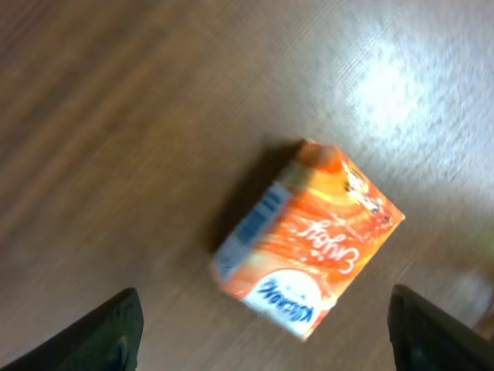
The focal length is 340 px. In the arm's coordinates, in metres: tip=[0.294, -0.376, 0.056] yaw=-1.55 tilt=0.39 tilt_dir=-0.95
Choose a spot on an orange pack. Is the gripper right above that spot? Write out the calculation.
Orange pack: pixel (302, 245)
Going straight down, the gripper lands at: (221, 228)
Gap right in the picture ≈ 0.028 m
Gap up in the picture ≈ -0.001 m
Picture right, in the arm's axes = (cos(yaw), sin(yaw)) = (cos(-1.55), sin(-1.55)) = (0.021, -1.000)
Picture up, in the arm's axes = (-sin(yaw), cos(yaw)) = (1.000, 0.021)
Move = gap right * picture right + gap up * picture up = 0.028 * (0.021, -1.000) + (-0.001) * (1.000, 0.021) = (0.000, -0.028) m
Target = tip + move = (0.294, -0.376) + (0.000, -0.028) = (0.294, -0.404) m
Length of the move = sqrt(0.000^2 + (-0.028)^2) = 0.028 m
Lined up (within 0.02 m)? 0.028 >= 0.02, so no
